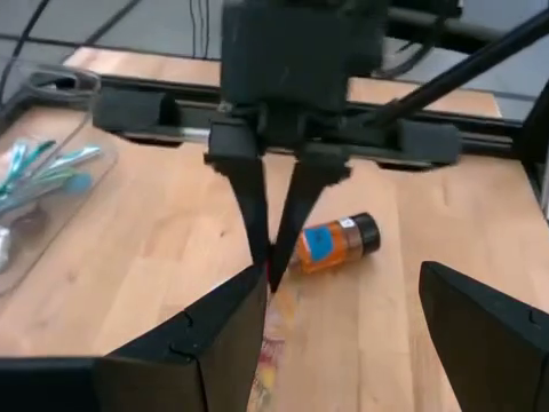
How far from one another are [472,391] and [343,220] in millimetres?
301

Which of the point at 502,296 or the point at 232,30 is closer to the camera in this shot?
the point at 502,296

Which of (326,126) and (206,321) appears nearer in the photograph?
(206,321)

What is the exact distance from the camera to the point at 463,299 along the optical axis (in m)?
0.08

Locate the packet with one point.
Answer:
(270,345)

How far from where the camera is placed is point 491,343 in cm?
6.8

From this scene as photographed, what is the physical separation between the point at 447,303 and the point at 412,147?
4.18 inches

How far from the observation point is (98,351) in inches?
13.07

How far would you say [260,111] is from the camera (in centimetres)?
17.6

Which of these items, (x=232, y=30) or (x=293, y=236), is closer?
(x=232, y=30)

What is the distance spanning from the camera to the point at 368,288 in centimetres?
36.7

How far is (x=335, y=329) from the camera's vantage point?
13.41 inches

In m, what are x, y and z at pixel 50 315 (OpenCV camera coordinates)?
(-0.205, 0.101, 0.356)

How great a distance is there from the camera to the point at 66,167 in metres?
0.46

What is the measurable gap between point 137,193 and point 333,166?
0.34m

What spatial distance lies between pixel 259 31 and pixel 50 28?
10.084 feet

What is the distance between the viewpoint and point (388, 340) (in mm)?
332

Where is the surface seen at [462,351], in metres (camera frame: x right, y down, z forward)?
(0.042, 0.033, 0.079)
